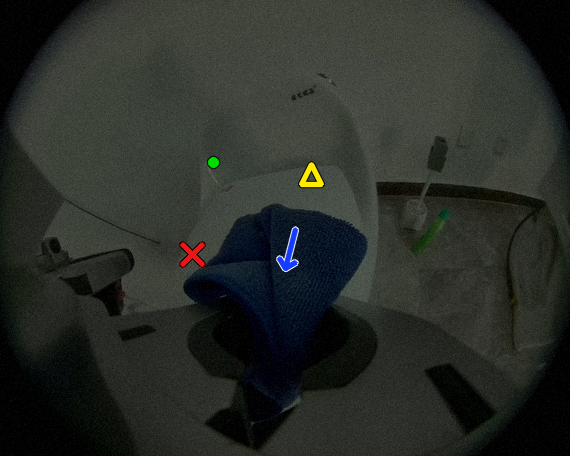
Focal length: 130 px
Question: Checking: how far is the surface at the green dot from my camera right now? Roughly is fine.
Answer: around 32 centimeters

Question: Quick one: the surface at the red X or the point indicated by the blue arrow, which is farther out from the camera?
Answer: the surface at the red X

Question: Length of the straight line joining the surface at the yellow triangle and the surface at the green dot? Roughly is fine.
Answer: around 27 centimeters

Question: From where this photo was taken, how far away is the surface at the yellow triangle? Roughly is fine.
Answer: around 23 centimeters

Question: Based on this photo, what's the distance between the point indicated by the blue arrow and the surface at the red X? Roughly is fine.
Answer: around 30 centimeters

